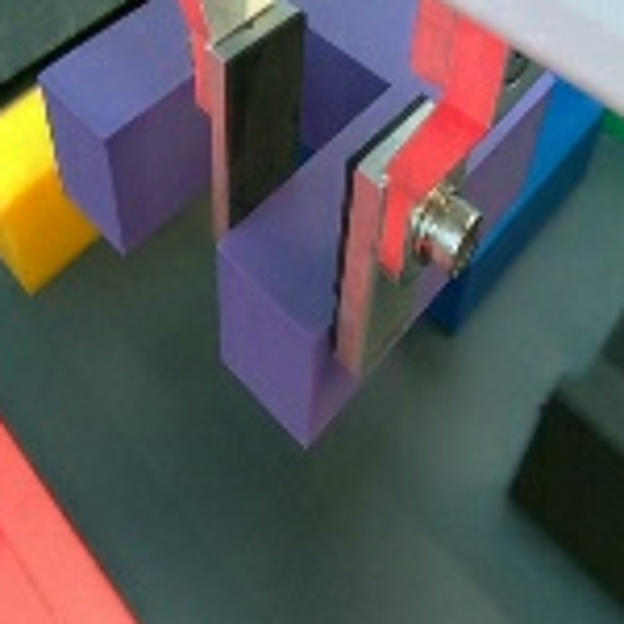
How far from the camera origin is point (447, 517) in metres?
0.223

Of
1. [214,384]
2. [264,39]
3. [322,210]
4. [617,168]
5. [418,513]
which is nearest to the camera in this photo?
[264,39]

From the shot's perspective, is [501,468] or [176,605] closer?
[176,605]

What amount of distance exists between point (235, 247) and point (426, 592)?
11.2 cm

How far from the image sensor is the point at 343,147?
17.5 cm

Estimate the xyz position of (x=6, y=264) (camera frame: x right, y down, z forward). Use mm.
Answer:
(-131, -16, 274)

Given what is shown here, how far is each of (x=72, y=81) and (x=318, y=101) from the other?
0.075 m

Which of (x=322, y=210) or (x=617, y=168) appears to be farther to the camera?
(x=617, y=168)

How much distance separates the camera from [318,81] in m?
0.210

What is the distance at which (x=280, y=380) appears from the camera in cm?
15.6

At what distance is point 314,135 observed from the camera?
221 mm

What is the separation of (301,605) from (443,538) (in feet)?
0.168

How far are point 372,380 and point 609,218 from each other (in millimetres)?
127

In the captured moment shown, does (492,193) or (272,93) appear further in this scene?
(492,193)

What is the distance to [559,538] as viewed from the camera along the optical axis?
0.217m

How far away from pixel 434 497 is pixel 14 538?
13.7 centimetres

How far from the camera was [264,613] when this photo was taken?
0.203 meters

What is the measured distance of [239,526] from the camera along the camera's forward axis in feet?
0.716

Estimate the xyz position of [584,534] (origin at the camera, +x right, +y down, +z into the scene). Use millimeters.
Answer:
(86, 53, 208)

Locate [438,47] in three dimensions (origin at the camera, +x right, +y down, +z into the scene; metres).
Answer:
(0.019, -0.030, 0.104)

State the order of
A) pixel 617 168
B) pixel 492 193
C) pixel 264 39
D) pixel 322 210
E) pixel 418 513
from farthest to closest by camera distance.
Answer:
pixel 617 168 > pixel 418 513 > pixel 492 193 > pixel 322 210 > pixel 264 39

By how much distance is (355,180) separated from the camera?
0.119 meters

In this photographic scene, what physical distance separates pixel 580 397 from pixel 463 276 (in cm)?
6.4
